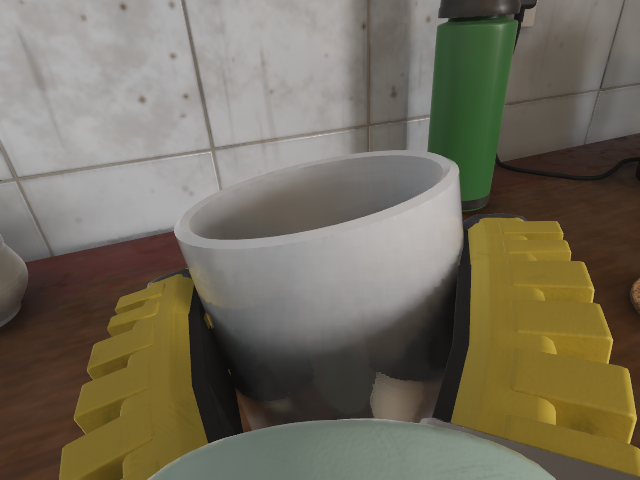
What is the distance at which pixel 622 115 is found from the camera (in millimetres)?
665

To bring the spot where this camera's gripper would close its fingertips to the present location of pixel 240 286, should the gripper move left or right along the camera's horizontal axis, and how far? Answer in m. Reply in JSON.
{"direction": "left", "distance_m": 0.022}

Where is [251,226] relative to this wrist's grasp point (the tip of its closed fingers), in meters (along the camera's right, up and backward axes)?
(-0.029, 0.023, -0.024)

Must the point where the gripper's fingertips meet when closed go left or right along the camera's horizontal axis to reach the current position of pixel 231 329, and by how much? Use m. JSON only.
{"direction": "left", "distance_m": 0.026}

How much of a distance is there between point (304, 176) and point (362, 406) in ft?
0.278

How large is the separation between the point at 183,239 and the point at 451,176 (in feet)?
0.213

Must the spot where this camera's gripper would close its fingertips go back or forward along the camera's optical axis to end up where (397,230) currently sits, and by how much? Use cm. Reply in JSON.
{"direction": "back", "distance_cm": 3.8}

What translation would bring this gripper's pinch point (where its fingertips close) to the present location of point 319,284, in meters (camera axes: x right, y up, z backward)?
(-0.005, 0.009, 0.038)

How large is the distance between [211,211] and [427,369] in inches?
3.11

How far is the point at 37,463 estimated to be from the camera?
0.219 m

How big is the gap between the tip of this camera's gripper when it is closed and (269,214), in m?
0.046

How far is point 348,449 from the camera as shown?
40 mm

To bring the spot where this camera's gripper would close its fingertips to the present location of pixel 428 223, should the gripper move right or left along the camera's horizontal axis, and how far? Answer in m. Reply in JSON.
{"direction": "right", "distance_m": 0.019}

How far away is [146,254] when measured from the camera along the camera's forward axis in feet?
1.359

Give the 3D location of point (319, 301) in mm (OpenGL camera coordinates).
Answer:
(0, -13, -80)

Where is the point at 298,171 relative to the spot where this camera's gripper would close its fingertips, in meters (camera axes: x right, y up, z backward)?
(-0.013, 0.044, -0.028)

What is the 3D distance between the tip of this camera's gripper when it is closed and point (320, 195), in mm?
48

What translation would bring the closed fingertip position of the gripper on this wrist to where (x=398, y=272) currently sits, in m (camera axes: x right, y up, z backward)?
(0.012, 0.011, 0.035)

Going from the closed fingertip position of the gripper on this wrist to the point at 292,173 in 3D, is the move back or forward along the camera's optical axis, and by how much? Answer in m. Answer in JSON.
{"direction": "forward", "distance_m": 0.028}

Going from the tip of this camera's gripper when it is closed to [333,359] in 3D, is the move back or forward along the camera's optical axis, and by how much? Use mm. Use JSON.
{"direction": "back", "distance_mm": 31}
